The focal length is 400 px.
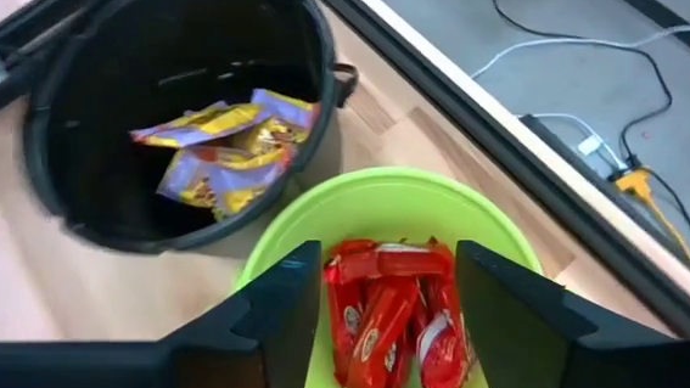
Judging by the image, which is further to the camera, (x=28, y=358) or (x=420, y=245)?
(x=420, y=245)

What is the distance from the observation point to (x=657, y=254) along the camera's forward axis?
264 millimetres

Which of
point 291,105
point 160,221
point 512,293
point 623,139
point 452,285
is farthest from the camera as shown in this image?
point 623,139

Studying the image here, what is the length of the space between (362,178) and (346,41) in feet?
0.684

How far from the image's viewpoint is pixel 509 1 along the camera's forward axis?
4.425ft

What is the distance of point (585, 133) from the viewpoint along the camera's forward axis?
115.9 centimetres

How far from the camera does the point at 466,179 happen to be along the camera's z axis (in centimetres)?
31.1

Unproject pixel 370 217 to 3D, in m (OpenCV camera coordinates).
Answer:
(0.016, 0.014, 0.242)

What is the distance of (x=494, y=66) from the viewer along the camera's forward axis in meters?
1.275

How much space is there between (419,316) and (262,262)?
0.109 meters

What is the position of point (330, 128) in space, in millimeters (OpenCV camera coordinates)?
(-12, -56, 341)

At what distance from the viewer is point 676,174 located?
42.77 inches

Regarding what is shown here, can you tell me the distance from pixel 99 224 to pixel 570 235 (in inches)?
12.09

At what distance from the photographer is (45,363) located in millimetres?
35

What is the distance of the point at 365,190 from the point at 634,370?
171 mm

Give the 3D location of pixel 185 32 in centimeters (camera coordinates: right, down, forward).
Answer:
(-11.1, -11.3, 28.0)

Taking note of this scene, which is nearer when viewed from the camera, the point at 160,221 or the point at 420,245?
the point at 420,245

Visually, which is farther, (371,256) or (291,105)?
(291,105)

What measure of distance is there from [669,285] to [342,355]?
0.223 m

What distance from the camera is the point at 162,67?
292mm

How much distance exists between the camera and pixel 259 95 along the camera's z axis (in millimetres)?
315

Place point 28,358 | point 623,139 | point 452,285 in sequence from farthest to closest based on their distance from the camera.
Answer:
point 623,139, point 452,285, point 28,358
